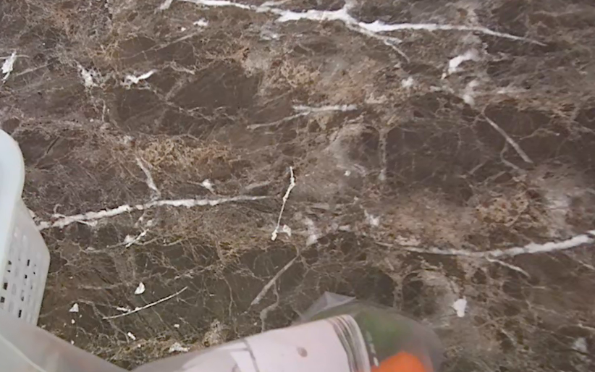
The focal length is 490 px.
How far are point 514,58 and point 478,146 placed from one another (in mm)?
72

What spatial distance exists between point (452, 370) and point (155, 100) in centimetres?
29.4

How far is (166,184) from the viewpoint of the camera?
374 mm

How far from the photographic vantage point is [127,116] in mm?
405

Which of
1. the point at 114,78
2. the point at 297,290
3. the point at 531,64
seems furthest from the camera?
the point at 114,78

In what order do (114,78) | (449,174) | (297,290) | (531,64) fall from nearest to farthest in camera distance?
(297,290) < (449,174) < (531,64) < (114,78)

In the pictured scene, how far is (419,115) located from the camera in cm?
38.5

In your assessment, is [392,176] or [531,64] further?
[531,64]

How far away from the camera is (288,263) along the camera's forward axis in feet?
1.120

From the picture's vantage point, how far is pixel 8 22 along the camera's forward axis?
462 millimetres

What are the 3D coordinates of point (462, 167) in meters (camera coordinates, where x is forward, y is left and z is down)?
(0.365, -0.110, -0.009)

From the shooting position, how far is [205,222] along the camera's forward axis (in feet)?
1.176

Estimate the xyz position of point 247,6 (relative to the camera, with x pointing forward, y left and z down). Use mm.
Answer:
(442, 47, -140)

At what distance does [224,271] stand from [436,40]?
231 millimetres

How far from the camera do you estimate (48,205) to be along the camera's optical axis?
374 mm

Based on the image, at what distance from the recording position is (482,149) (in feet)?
1.213

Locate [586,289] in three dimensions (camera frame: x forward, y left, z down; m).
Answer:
(0.325, -0.174, 0.062)

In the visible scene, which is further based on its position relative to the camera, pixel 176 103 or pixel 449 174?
pixel 176 103

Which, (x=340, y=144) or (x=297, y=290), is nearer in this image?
(x=297, y=290)

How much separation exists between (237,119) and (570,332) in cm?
26.2

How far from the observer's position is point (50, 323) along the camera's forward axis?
0.331 meters

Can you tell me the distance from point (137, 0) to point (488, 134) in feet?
1.035

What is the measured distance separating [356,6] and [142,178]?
0.707 ft
